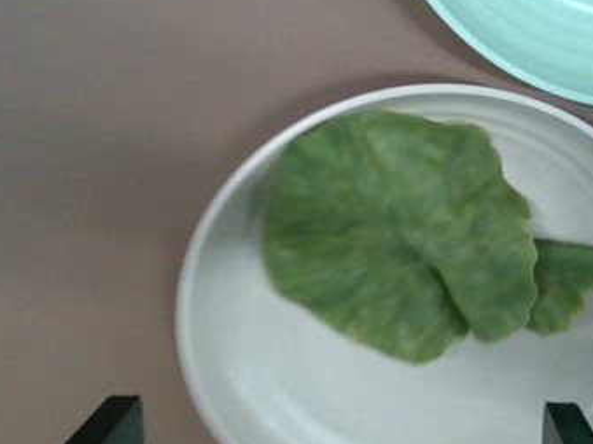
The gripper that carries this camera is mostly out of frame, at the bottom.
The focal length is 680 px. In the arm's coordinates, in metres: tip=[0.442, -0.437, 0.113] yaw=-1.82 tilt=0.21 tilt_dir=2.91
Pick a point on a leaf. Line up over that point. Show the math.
Leaf: pixel (394, 233)
Going straight down, the gripper lands at: (358, 260)
Offset right in the picture ≈ 0.015 m
Offset up in the picture ≈ 0.012 m
Picture right, in the arm's axes = (cos(yaw), sin(yaw)) = (cos(-1.82), sin(-1.82)) = (-0.247, -0.969)
Picture up, in the arm's axes = (-sin(yaw), cos(yaw)) = (0.969, -0.247)
Move = offset right * picture right + offset up * picture up = 0.015 * (-0.247, -0.969) + 0.012 * (0.969, -0.247) = (0.008, -0.017) m
New position = tip + move = (0.442, -0.437) + (0.008, -0.017) = (0.450, -0.454) m
Length of the move = sqrt(0.008^2 + (-0.017)^2) = 0.019 m
Lined up before moving (within 0.02 m)? 0.019 < 0.02, so yes
